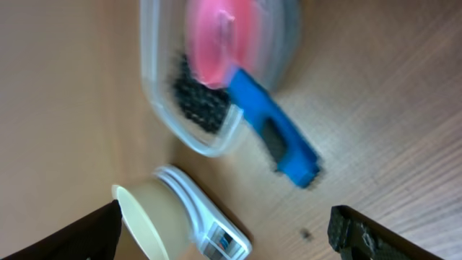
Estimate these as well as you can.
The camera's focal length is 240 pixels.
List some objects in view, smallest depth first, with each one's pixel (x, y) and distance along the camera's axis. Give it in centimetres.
1. blue handled tool: [294, 157], 11.4 cm
2. clear plastic container: [162, 22], 20.1 cm
3. black granular material: [208, 108], 22.9 cm
4. white cup: [154, 216], 33.7 cm
5. white device: [214, 236], 39.3 cm

